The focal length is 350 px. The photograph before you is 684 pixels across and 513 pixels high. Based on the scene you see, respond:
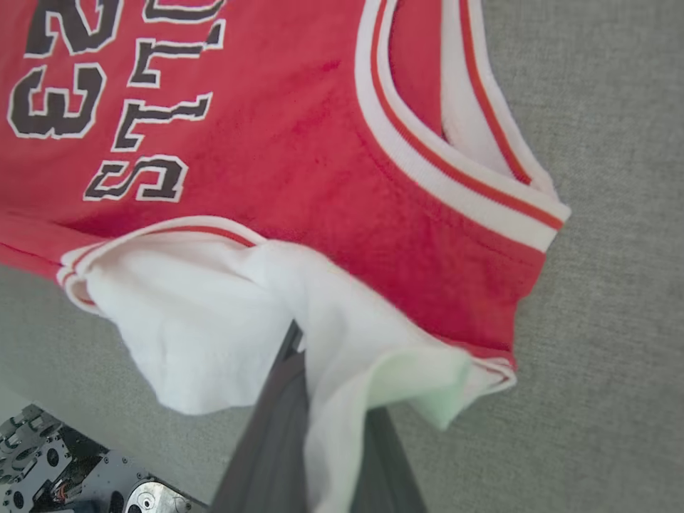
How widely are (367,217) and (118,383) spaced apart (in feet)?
0.528

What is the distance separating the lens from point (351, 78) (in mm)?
136

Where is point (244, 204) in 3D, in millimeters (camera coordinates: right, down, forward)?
(-41, -22, 146)

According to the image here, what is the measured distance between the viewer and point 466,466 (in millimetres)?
124

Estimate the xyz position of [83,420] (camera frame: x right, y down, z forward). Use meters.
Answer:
(-0.149, 0.094, 0.184)

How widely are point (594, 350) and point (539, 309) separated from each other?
0.071 feet

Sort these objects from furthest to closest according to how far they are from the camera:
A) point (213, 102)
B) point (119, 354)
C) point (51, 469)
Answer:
point (51, 469), point (119, 354), point (213, 102)

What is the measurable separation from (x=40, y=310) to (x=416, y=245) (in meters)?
0.225

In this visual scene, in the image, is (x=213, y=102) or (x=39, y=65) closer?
(x=213, y=102)

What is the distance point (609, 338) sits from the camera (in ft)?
0.377

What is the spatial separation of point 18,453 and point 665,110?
706 mm

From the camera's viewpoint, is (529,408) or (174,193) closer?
(529,408)

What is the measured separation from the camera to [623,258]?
0.380ft

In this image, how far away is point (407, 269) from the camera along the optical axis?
0.127 m

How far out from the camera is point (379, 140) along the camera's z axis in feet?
0.427

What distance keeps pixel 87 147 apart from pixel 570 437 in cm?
24.6

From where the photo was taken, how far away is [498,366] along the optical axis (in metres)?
0.114

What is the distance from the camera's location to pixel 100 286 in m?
0.104

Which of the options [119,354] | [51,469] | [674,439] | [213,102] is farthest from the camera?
[51,469]

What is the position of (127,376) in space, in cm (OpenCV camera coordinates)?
(-11.5, 6.4, 17.5)

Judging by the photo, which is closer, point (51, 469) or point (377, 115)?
point (377, 115)

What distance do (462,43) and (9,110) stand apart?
245 mm

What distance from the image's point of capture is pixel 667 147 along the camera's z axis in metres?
0.116
